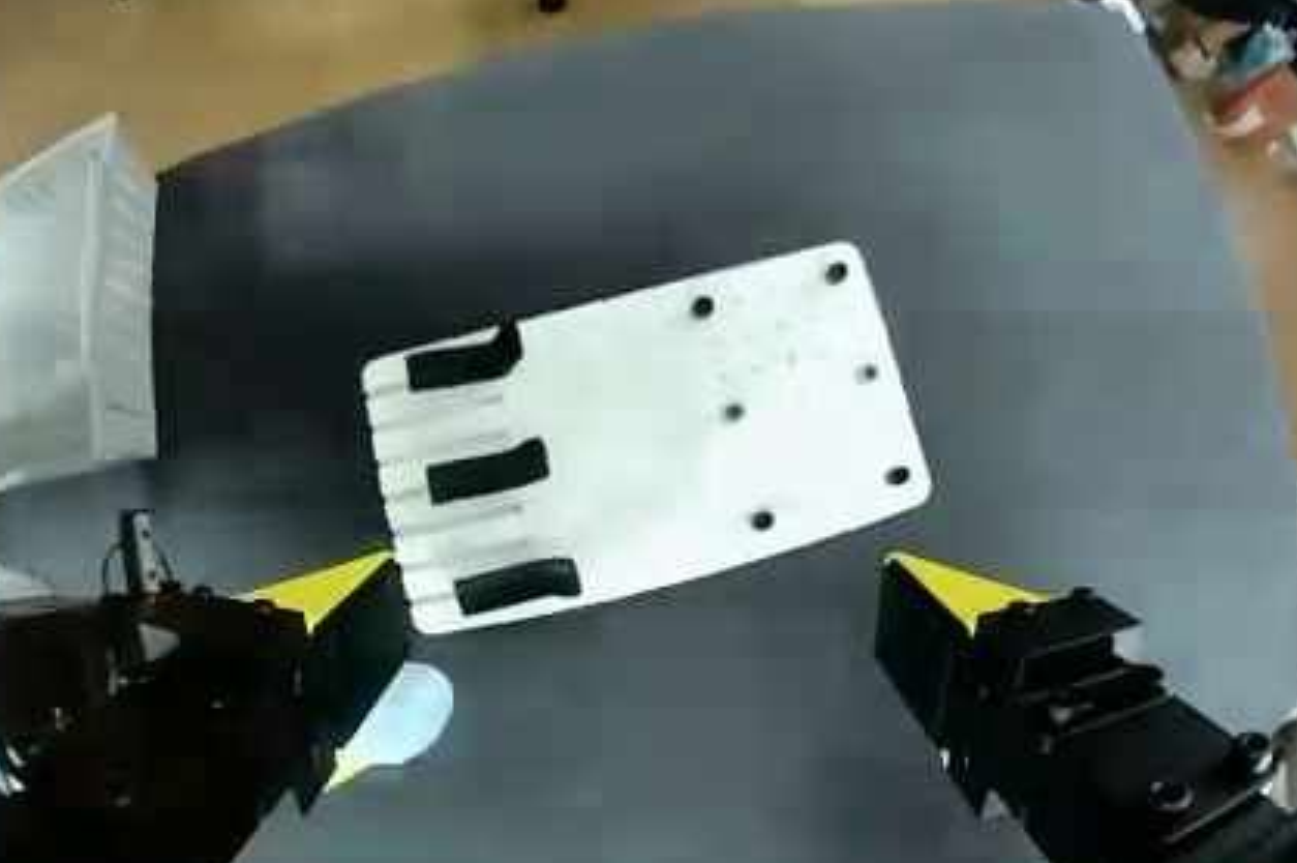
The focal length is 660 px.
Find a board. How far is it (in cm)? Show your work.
Pixel: (705, 405)
Edges: (610, 300), (681, 583)
Size in the image = √((681 − 610)² + (583 − 300)²) = 292 px
Actual size ≈ 15.9 cm
Depth = focal length × actual size ÷ size in the image = 660 × 15.9 ÷ 292 = 35.9 cm
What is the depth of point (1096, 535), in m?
0.34
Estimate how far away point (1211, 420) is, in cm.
36.0
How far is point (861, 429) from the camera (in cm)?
35.1
